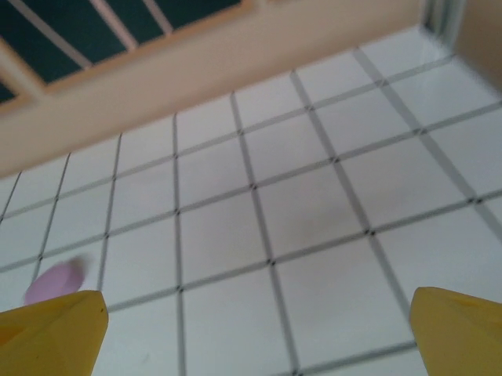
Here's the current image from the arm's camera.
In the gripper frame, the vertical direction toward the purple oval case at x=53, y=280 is down.
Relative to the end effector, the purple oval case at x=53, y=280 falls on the left.
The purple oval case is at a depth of 35 cm.
